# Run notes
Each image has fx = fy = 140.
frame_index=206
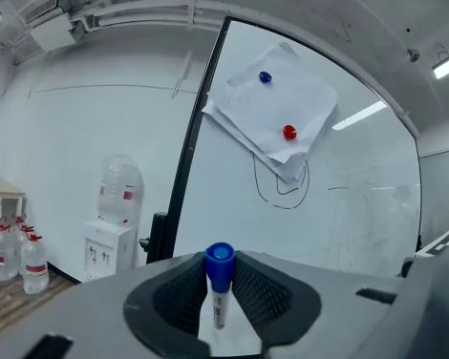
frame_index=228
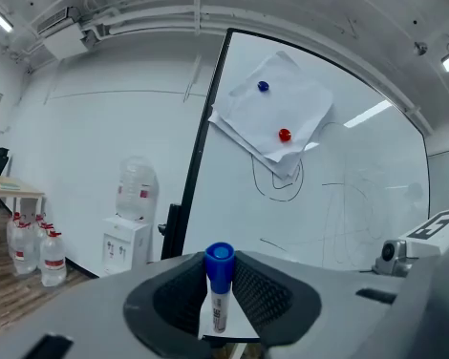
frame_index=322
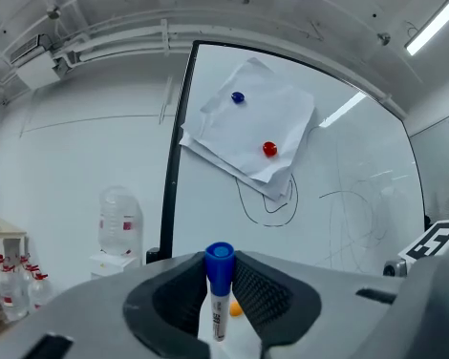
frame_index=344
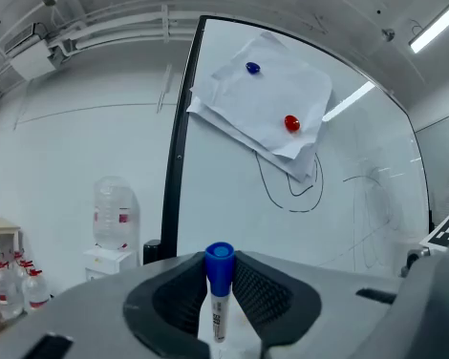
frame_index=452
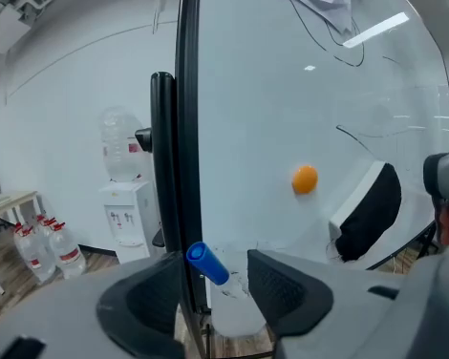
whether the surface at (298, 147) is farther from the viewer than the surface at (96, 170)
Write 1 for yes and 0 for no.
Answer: 0
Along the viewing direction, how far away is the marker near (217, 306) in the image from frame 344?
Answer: 10.0 cm
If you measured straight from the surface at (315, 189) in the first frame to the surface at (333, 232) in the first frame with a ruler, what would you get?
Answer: 11.1 cm
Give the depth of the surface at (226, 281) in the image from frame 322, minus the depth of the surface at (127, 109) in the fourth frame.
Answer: -108.2 cm
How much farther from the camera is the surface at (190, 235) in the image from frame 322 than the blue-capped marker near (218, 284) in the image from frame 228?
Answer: 12.3 cm
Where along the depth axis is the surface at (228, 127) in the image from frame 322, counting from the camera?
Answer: 27.7 cm
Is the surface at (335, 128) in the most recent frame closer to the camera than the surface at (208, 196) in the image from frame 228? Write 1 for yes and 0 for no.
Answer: 1
